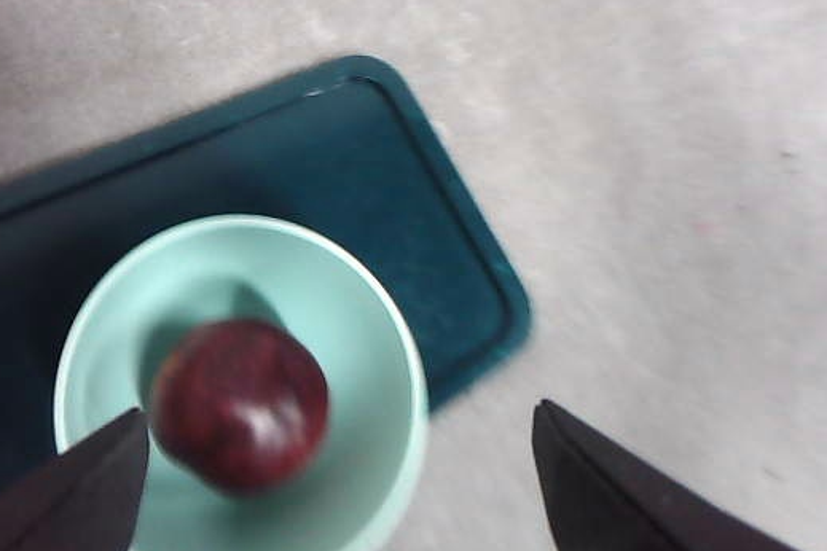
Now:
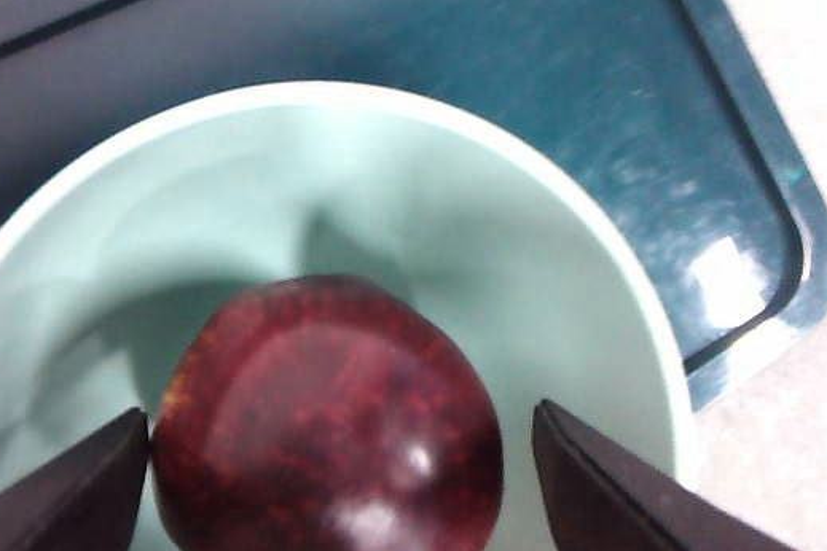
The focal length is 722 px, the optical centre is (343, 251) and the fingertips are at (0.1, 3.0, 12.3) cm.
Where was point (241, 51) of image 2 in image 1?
[197, 194]
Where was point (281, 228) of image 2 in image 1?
[218, 291]
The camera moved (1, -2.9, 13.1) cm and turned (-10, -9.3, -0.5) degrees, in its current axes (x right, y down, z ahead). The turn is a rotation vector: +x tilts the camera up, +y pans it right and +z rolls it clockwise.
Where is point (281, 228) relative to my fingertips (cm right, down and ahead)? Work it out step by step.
Same point in image 1: (218, 291)
Lens distortion: small
Corrected for the turn = (218, 291) rotated by (10, 9.3, 0.5) degrees = (337, 164)
Shift in y = 164 - 228 = -64 px
Pixels from centre = 164 - 251 = -87 px
Depth = (focal length * move down - pixels from centre * move ahead) / shift = (722 * (-2.9) - (-87) * 13.1) / (-64) = (-2093.8 - (-1139.7)) / (-64) = -954.1 / (-64) = 14.9 cm
Right of the camera = (x - centre x) * depth / focal length = (281 - 343) * 14.9 / 722 = -1.3 cm
Down from the camera = (y - centre y) * depth / focal length = (228 - 251) * 14.9 / 722 = -0.5 cm
From the fingertips = (right, down, depth) - fingertips = (-1.3, -0.5, 14.9) - (0.1, 3.0, 12.3) = (-1.4, -3.5, 2.6) cm
Between the fingers? no
